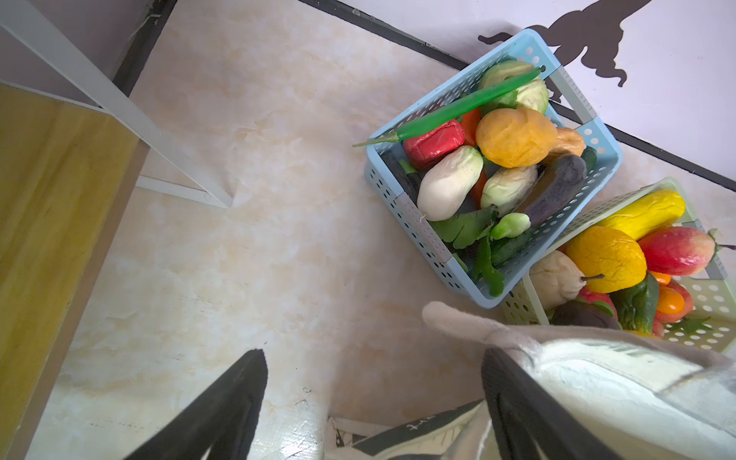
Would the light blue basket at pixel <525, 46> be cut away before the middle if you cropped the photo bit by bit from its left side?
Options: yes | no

no

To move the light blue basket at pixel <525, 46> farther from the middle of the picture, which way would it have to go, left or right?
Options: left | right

right

